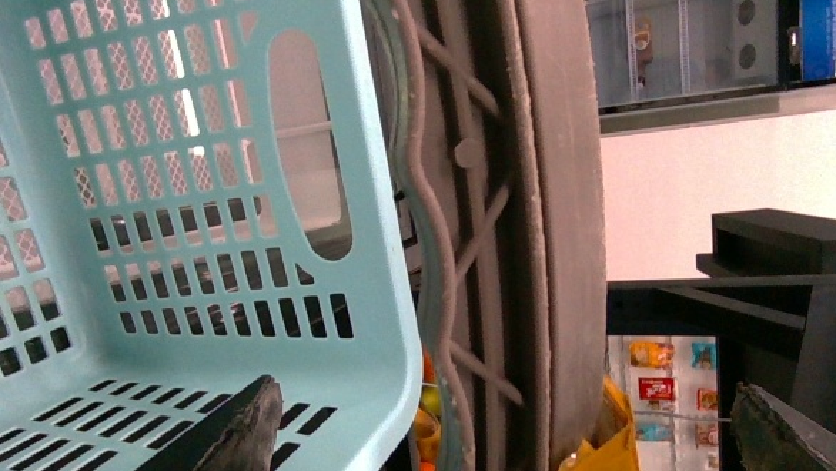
- Do you need to move left to be aligned with the pale basket at 186,216? Answer in JSON.
- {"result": true}
- In gripper-forward terms, how far away is the pale basket at 186,216 from the tips? In inches, please. Answer in JSON.
- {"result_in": 7.8}
